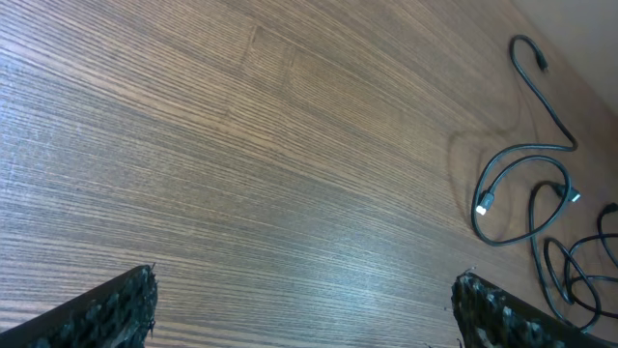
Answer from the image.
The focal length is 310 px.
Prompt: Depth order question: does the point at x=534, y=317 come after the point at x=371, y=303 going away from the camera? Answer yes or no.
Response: no

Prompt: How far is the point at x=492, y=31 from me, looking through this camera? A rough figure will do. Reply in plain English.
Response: Looks like 44 cm.

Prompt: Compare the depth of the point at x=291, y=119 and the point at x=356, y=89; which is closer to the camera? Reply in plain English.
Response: The point at x=291, y=119 is closer.

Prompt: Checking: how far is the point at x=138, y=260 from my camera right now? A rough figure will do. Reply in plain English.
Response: The depth is 19 cm.

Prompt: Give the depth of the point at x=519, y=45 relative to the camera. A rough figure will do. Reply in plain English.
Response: Approximately 48 cm.

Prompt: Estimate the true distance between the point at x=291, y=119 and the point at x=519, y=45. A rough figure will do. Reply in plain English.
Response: Best guess: 44 cm.

